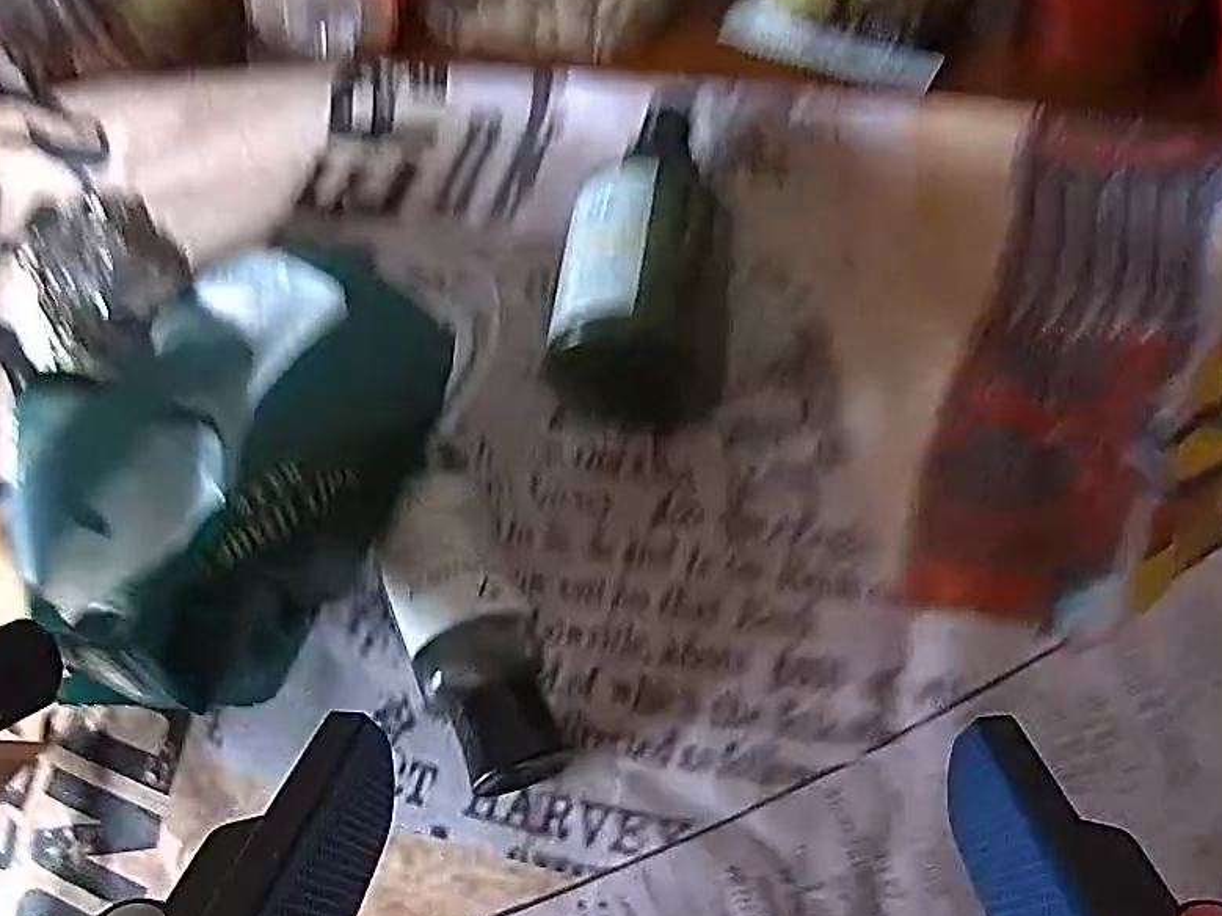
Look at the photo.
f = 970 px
If every pixel's x is replaced by the image width minus x, which side of the green bottle located at 636,287 does the teal wrapper land on, right or left?
right
Suppose someone exchanges the positions of the teal wrapper and the green bottle located at 636,287; where would the green bottle located at 636,287 sit relative to the teal wrapper in the photo, left or right?
left
